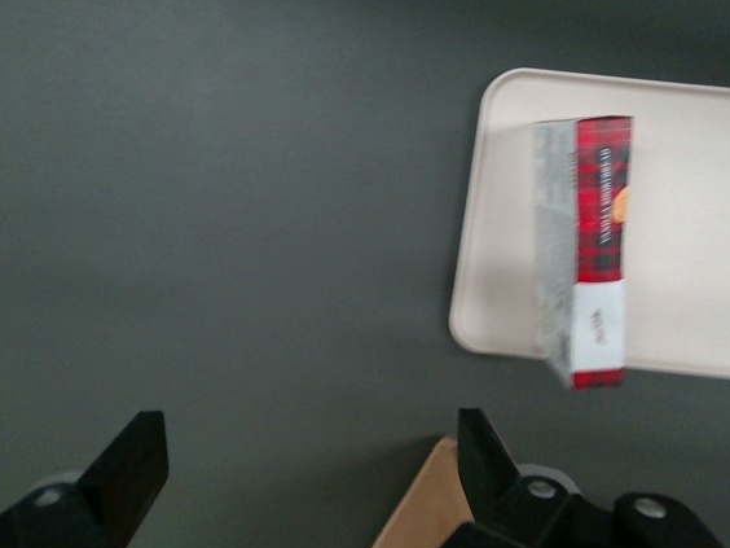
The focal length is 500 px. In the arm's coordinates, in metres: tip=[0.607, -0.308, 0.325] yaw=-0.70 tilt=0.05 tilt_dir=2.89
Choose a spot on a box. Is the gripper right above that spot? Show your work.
Box: at (581, 154)
Where the gripper would land: (344, 243)
Gap right in the image ≈ 0.167 m
Gap up in the image ≈ 0.082 m
Image right, in the arm's axes = (cos(yaw), sin(yaw)) = (cos(-0.70), sin(-0.70)) = (0.765, -0.644)
Image up, in the arm's axes = (-sin(yaw), cos(yaw)) = (0.644, 0.765)
Move = gap right × image right + gap up × image up = 0.167 × (0.765, -0.644) + 0.082 × (0.644, 0.765) = (0.181, -0.045) m
Target = tip + move = (0.607, -0.308) + (0.181, -0.045) = (0.788, -0.353) m
Length of the move = √(0.181² + (-0.045)²) = 0.187 m
Lined up (within 0.02 m)? 0.187 ≥ 0.02, so no
